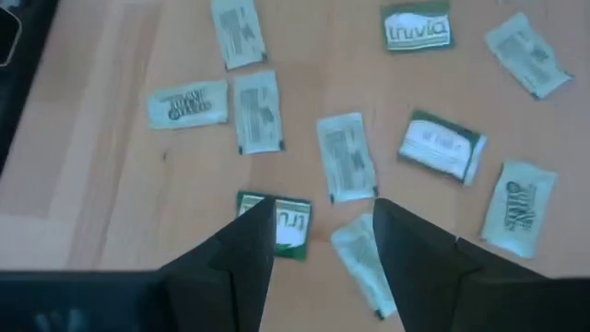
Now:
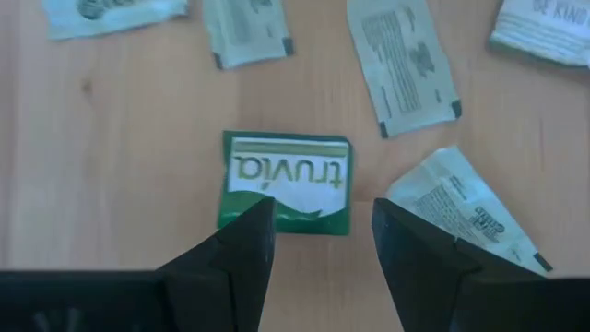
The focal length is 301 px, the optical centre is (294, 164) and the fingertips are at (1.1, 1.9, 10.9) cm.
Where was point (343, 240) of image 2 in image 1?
[302, 264]
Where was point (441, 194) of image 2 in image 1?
[363, 241]
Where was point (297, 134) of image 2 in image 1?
[281, 196]
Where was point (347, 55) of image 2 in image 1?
[314, 153]
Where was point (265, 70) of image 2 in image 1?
[267, 158]
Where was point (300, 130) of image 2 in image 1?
[283, 194]
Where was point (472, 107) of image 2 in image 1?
[385, 191]
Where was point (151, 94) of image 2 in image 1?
[200, 165]
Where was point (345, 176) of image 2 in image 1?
[306, 224]
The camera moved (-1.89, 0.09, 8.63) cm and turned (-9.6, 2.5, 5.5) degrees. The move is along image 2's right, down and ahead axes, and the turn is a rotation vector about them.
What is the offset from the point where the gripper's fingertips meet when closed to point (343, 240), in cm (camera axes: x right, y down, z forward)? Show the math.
Same point in image 1: (302, 264)
Lens distortion: small
With the camera's turn undone = (302, 264) rotated by (9.6, -2.5, -5.5) degrees = (296, 210)
Parallax in x = 296 − 343 = -47 px
Pixels from centre = 296 − 294 = 2 px
Depth = (focal length × move right − pixels from centre × move ahead) ÷ parallax = (301 × (-1.89) − 2 × 8.63) ÷ (-47) = (-568.89 − 17.26) ÷ (-47) = -586.15 ÷ (-47) = 12.5 cm
Right of the camera = (x − centre x) × depth ÷ focal length = (343 − 294) × 12.5 ÷ 301 = 2.0 cm
Down from the camera = (y − centre y) × depth ÷ focal length = (240 − 164) × 12.5 ÷ 301 = 3.2 cm
From the fingertips = (right, down, depth) − fingertips = (2.0, 3.2, 12.5) − (1.1, 1.9, 10.9) = (0.9, 1.3, 1.6) cm
Would the fingertips close on that exact spot? maybe
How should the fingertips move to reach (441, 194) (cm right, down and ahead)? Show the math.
Same point in image 1: (363, 241)
Lens distortion: small
With the camera's turn undone = (363, 241) rotated by (9.6, -2.5, -5.5) degrees = (352, 183)
Parallax in x = 352 − 441 = -89 px
Pixels from centre = 352 − 294 = 58 px
Depth = (focal length × move right − pixels from centre × move ahead) ÷ parallax = (301 × (-1.89) − 58 × 8.63) ÷ (-89) = (-568.89 − 500.54) ÷ (-89) = -1069.43 ÷ (-89) = 12.0 cm
Right of the camera = (x − centre x) × depth ÷ focal length = (441 − 294) × 12.0 ÷ 301 = 5.9 cm
Down from the camera = (y − centre y) × depth ÷ focal length = (194 − 164) × 12.0 ÷ 301 = 1.2 cm
From the fingertips = (right, down, depth) − fingertips = (5.9, 1.2, 12.0) − (1.1, 1.9, 10.9) = (4.8, -0.7, 1.1) cm
Would the fingertips close on that exact spot? maybe
